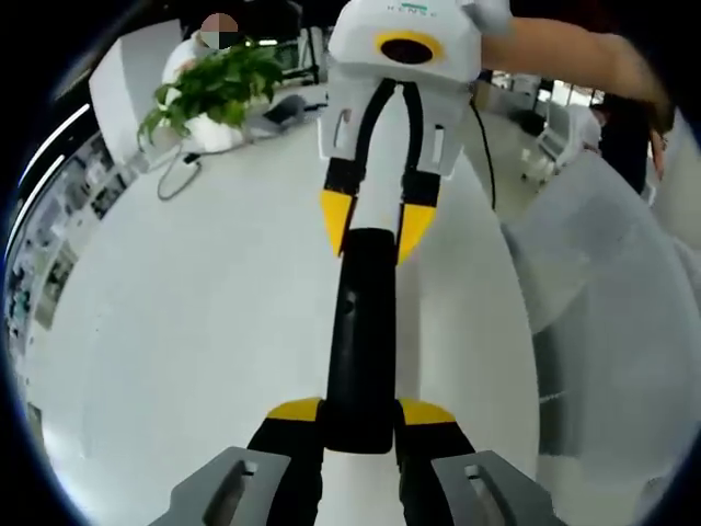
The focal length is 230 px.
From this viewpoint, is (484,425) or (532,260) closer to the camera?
(484,425)

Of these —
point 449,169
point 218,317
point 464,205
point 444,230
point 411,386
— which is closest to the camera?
point 449,169

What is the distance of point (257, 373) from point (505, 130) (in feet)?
10.80

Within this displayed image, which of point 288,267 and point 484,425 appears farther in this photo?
point 288,267

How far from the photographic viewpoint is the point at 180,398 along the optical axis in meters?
0.15

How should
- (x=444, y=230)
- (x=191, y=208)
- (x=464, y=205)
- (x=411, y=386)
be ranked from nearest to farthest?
1. (x=411, y=386)
2. (x=444, y=230)
3. (x=464, y=205)
4. (x=191, y=208)

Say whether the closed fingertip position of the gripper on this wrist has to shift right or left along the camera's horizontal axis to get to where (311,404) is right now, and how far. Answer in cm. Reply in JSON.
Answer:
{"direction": "left", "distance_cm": 2.0}

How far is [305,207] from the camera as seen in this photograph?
0.28 m

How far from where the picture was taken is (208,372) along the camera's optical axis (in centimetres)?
16.5

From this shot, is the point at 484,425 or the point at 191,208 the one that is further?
the point at 191,208

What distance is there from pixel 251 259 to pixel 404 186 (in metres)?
0.18

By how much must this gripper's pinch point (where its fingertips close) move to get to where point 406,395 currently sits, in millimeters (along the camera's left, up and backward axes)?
(-35, -31, -31)

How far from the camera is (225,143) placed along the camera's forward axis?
0.43 metres

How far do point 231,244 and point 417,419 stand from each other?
0.27 metres

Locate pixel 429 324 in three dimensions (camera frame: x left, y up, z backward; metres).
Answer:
(-0.056, -0.034, -0.185)

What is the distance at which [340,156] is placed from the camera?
0.13m

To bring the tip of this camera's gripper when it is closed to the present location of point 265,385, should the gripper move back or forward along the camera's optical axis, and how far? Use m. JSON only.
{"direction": "forward", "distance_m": 0.037}

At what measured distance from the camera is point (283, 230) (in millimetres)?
255

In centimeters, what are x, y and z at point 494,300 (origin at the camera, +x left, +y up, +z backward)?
(-12.4, -1.6, -19.3)

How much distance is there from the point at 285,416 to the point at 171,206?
482mm

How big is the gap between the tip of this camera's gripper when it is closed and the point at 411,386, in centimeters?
5.8

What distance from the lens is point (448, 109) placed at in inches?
4.28

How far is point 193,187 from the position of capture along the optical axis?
0.36 m

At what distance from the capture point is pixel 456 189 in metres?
0.29

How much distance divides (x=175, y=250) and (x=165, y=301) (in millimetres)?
91

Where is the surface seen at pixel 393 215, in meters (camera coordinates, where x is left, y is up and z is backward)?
(-0.036, 0.079, -0.260)

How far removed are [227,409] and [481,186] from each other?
0.41 metres
